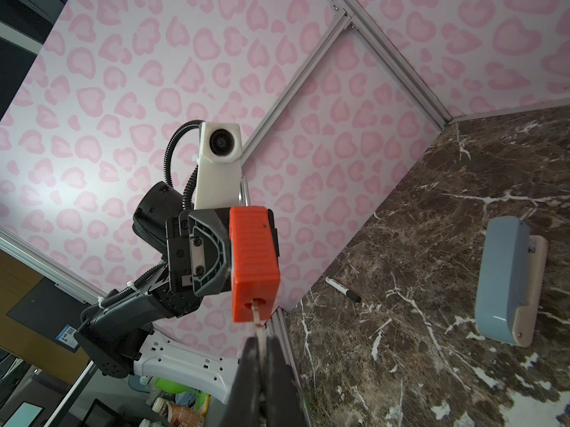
Q: Of the surface at (x=362, y=248) and the surface at (x=404, y=313), is the latter farther from the camera?
A: no
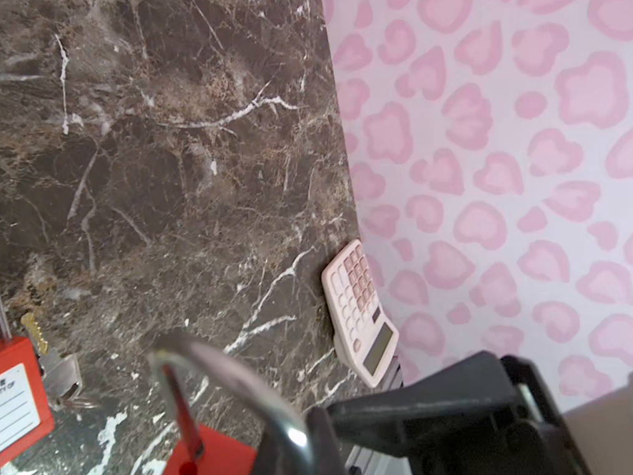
Q: Of the surface at (x=142, y=207) and the surface at (x=496, y=457), is the latter farther from the camera?
A: no
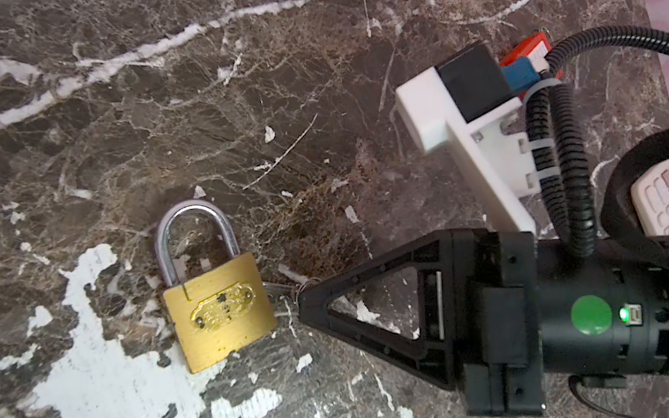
Q: Of the surface at (x=27, y=368) and the surface at (x=658, y=74), is the latter farther from the camera?
A: yes
